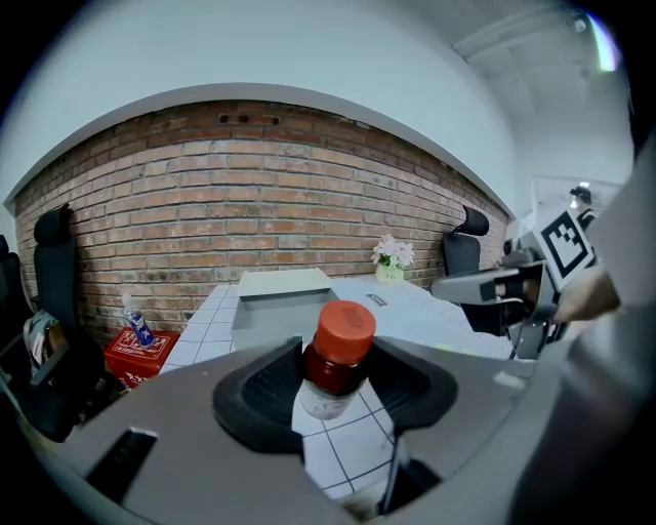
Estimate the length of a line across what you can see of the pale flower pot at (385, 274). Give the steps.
True span ≈ 12.7 cm
Edge pixels: (375, 272), (403, 277)
Span in pixels = √((403 - 375)² + (277 - 272)²) = 28 px
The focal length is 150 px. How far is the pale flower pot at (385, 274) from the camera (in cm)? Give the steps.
Depth = focal length · true span / span in pixels = 150 · 12.7 / 28 = 68.0 cm
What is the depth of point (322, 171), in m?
0.559
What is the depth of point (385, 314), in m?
0.422
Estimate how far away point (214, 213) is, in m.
0.468
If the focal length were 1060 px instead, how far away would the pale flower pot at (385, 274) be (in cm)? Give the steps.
Depth = focal length · true span / span in pixels = 1060 · 12.7 / 28 = 480.8 cm
